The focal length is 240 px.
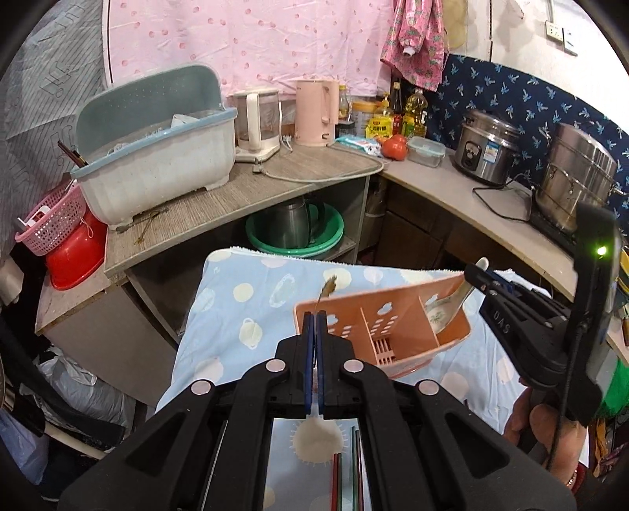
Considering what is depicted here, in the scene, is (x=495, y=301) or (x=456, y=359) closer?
(x=495, y=301)

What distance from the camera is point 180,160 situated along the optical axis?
0.425 meters

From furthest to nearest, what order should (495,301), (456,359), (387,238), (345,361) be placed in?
1. (387,238)
2. (456,359)
3. (495,301)
4. (345,361)

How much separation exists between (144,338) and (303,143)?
0.807 meters

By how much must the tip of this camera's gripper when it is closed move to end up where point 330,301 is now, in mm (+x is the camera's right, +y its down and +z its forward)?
(13, 5, 74)

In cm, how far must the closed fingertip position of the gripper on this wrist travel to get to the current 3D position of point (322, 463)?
21.4

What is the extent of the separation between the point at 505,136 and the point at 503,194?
0.221 m

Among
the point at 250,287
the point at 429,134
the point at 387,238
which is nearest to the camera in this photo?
the point at 250,287

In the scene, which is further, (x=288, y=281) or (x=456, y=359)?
(x=288, y=281)

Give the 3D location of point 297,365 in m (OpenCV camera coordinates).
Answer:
(-0.006, 0.041, 0.082)

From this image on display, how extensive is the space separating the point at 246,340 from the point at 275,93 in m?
0.680

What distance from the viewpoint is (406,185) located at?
66.4 centimetres

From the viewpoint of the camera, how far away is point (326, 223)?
0.879m

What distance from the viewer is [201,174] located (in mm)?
484

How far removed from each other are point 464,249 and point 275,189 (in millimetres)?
599

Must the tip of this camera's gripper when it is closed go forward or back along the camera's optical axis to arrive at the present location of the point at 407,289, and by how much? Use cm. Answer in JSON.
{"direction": "forward", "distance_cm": 9.0}

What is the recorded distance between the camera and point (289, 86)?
0.722 m

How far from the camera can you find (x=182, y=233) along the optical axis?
414 mm

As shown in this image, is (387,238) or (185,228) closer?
(185,228)

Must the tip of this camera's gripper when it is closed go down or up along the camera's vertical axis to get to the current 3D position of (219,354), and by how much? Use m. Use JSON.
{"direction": "down", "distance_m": 0.102}

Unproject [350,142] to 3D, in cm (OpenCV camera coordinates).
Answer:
(13.0, -41.2, 80.9)

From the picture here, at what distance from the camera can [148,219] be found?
1.467 feet

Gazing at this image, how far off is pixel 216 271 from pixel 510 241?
67.8 centimetres

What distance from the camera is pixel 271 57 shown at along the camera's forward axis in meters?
0.606

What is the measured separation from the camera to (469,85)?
2.392 ft

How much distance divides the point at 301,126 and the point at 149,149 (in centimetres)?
53.9

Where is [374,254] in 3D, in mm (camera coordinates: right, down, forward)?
(277, -3, 1101)
